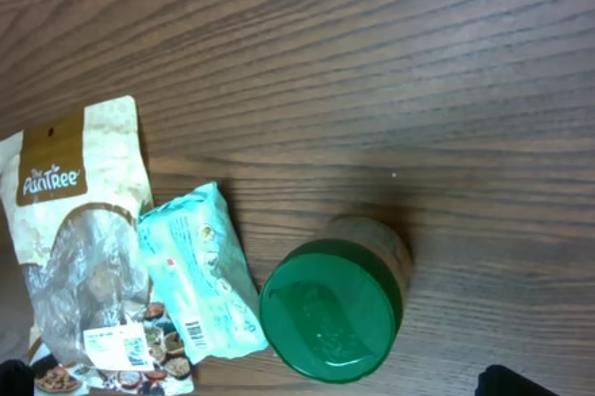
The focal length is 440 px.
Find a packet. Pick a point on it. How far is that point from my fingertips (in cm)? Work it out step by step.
Where the fingertips would meet: at (265, 385), depth ≈ 9.5 cm
Packet: at (191, 246), depth ≈ 28.3 cm
Ahead = object depth − fingertip depth = 28.3 − 9.5 = 18.8 cm
Right of the fingertips ≈ -4.8 cm
Down from the fingertips ≈ -2.1 cm
Straight-line distance = √(ahead² + right² + down²) = √(18.8² + (-4.8)² + (-2.1)²) = 19.5 cm
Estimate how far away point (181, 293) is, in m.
0.31
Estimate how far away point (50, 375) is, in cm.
36.3
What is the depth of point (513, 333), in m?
0.25
